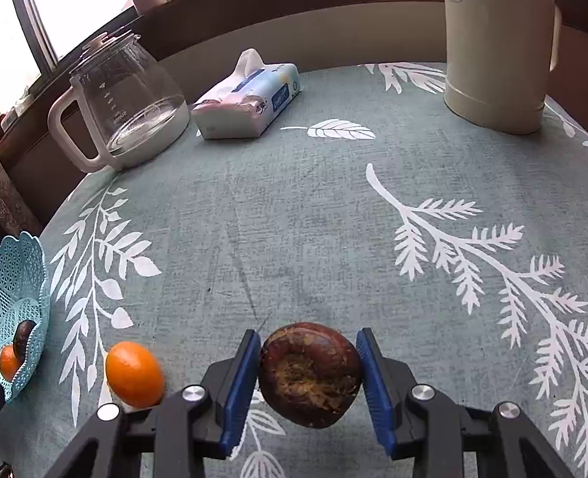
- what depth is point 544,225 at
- 15.7 cm.
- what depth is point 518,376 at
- 10.8 cm.
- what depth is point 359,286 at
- 17.1 cm.
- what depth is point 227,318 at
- 18.1 cm.
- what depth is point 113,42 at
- 27.4 cm.
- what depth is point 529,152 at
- 20.9 cm.
